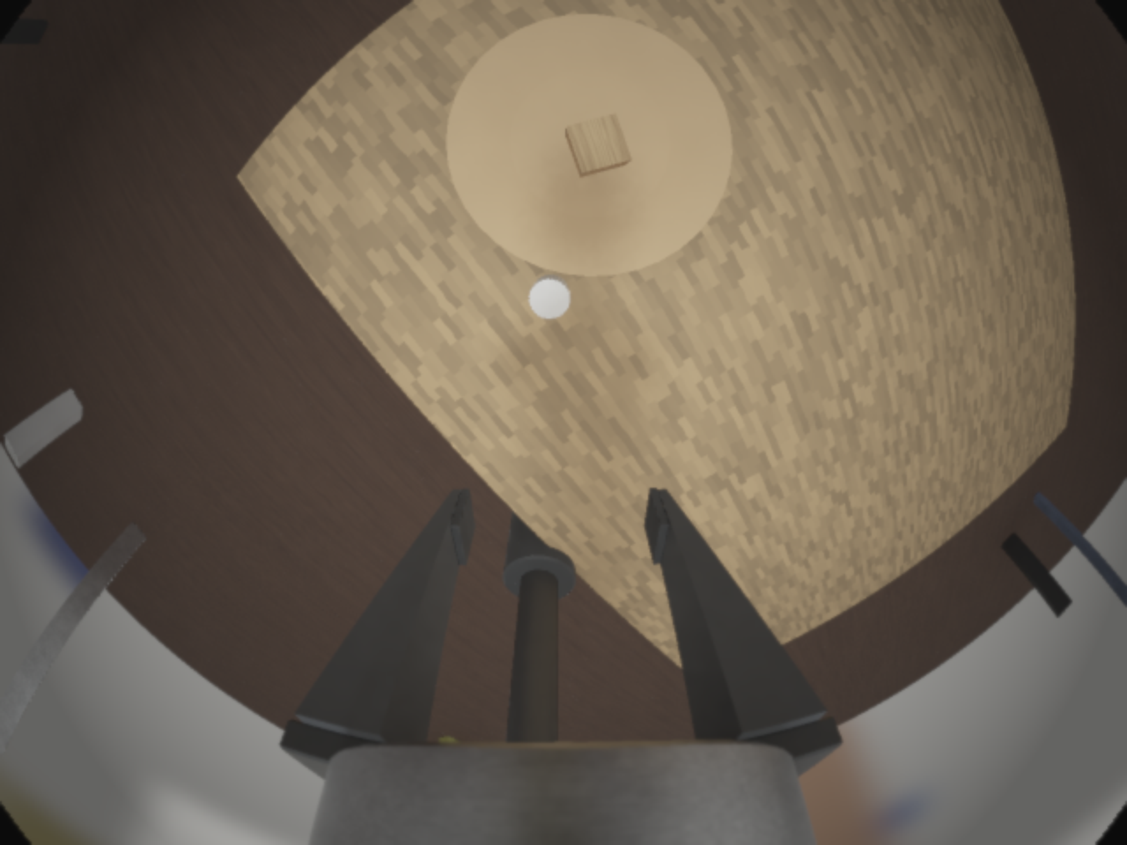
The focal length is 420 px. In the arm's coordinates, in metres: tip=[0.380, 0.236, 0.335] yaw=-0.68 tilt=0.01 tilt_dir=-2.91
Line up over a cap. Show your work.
Cap: pixel (550, 296)
Going straight down, the gripper lands at: (561, 309)
Error right in the image ≈ -0.010 m
Error up in the image ≈ 0.010 m
Image right, in the arm's axes = (cos(yaw), sin(yaw)) = (cos(-0.68), sin(-0.68)) = (0.778, -0.629)
Image up, in the arm's axes = (-sin(yaw), cos(yaw)) = (0.629, 0.778)
Move = error right · image right + error up · image up = -0.010 · (0.778, -0.629) + 0.010 · (0.629, 0.778) = (-0.001, 0.014) m
Goal = tip + move = (0.380, 0.236) + (-0.001, 0.014) = (0.379, 0.250) m
Length of the move = √((-0.001)² + 0.014²) = 0.014 m
Lined up already (within 0.02 m)? 0.014 < 0.02, so yes
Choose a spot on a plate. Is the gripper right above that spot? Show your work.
Plate: pixel (536, 161)
Going straight down, the gripper lands at: (561, 309)
Error right in the image ≈ -0.020 m
Error up in the image ≈ 0.122 m
Image right, in the arm's axes = (cos(yaw), sin(yaw)) = (cos(-0.68), sin(-0.68)) = (0.778, -0.629)
Image up, in the arm's axes = (-sin(yaw), cos(yaw)) = (0.629, 0.778)
Move = error right · image right + error up · image up = -0.020 · (0.778, -0.629) + 0.122 · (0.629, 0.778) = (0.061, 0.107) m
Goal = tip + move = (0.380, 0.236) + (0.061, 0.107) = (0.441, 0.343) m
Length of the move = √(0.061² + 0.107²) = 0.123 m
Lined up (within 0.02 m)? 0.123 ≥ 0.02, so no
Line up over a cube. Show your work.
Cube: pixel (597, 145)
Going straight down, the gripper lands at: (561, 309)
Error right in the image ≈ 0.026 m
Error up in the image ≈ 0.130 m
Image right, in the arm's axes = (cos(yaw), sin(yaw)) = (cos(-0.68), sin(-0.68)) = (0.778, -0.629)
Image up, in the arm's axes = (-sin(yaw), cos(yaw)) = (0.629, 0.778)
Move = error right · image right + error up · image up = 0.026 · (0.778, -0.629) + 0.130 · (0.629, 0.778) = (0.102, 0.085) m
Goal = tip + move = (0.380, 0.236) + (0.102, 0.085) = (0.482, 0.321) m
Length of the move = √(0.102² + 0.085²) = 0.133 m
Lined up already (within 0.02 m)? 0.133 ≥ 0.02, so no
